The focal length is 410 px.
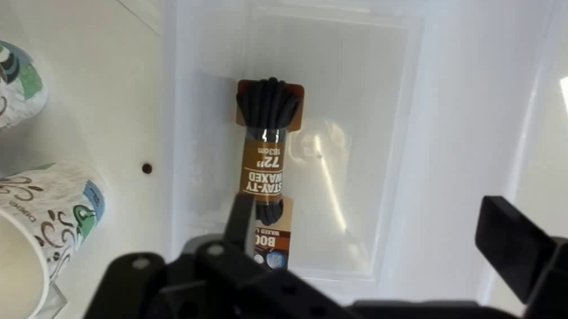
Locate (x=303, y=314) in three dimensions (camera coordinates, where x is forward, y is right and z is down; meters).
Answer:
(0.083, 0.004, 0.031)

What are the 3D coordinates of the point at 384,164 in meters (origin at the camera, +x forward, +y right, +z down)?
(0.325, 0.079, 0.004)

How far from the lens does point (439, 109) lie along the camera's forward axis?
1.023ft

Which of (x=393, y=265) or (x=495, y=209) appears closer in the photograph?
(x=495, y=209)

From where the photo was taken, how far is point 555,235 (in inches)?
13.26

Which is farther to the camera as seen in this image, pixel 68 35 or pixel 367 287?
pixel 367 287

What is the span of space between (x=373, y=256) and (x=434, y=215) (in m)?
0.061

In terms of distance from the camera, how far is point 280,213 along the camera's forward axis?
1.012 ft

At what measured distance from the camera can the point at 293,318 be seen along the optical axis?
3.21 inches

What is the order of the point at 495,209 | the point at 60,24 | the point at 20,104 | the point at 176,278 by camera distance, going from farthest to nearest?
the point at 60,24, the point at 20,104, the point at 495,209, the point at 176,278

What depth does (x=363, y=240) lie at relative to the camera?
1.128 ft

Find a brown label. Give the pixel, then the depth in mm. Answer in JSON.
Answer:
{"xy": [263, 168], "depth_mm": 286}

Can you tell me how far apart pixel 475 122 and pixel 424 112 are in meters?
0.039

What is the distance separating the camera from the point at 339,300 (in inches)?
14.20

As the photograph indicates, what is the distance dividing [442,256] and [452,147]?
94 millimetres

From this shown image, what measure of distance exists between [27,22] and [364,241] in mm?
308

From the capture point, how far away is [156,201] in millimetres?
343

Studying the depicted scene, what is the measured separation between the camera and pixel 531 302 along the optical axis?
0.284 ft
